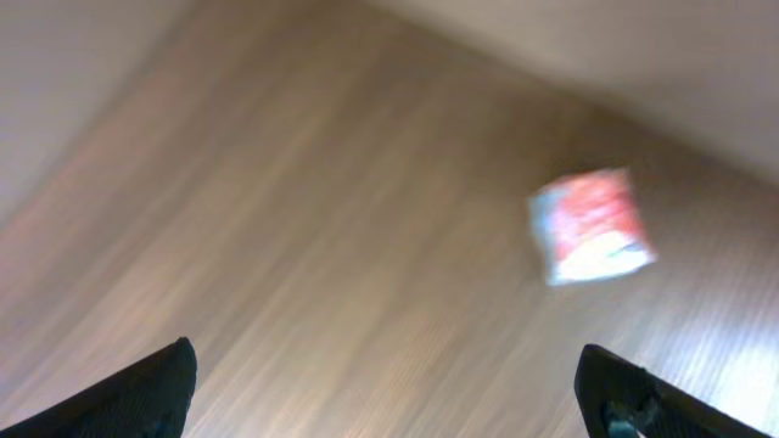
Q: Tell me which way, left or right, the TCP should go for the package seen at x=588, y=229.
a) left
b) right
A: b
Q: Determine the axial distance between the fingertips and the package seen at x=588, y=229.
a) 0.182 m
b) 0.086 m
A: a
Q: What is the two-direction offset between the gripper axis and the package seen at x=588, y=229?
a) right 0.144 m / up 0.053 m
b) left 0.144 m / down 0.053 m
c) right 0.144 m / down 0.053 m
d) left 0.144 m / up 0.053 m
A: c
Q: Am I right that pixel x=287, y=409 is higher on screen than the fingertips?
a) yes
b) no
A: b
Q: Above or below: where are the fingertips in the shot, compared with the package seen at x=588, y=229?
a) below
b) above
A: a
